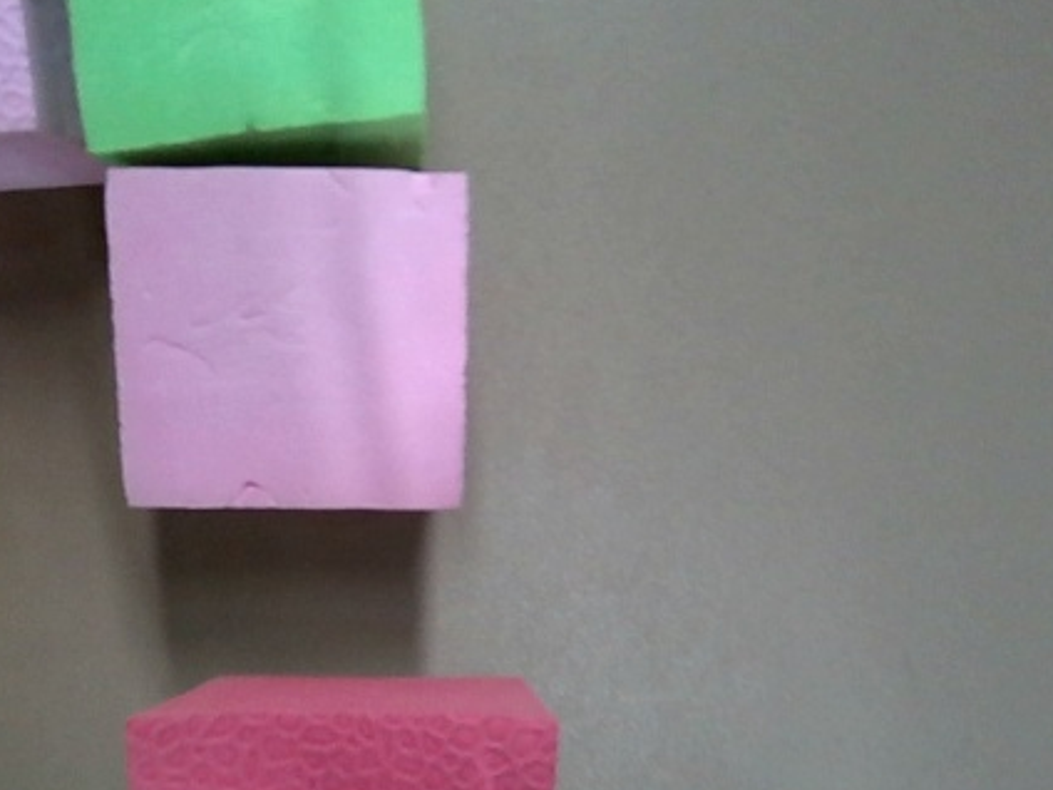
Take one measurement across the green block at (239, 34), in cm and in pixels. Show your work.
Physical span ≈ 5.8 cm
Edge pixels: (73, 34), (420, 34)
Apparent span = 420 - 73 = 347 px
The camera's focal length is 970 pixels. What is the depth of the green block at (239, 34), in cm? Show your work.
Depth = focal length · physical span / apparent span = 970 · 5.8 / 347 = 16.2 cm
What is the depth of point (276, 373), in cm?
17.0
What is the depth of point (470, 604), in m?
0.24
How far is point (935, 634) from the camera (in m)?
0.24
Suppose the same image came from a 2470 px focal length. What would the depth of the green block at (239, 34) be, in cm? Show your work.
Depth = focal length · physical span / apparent span = 2470 · 5.8 / 347 = 41.3 cm
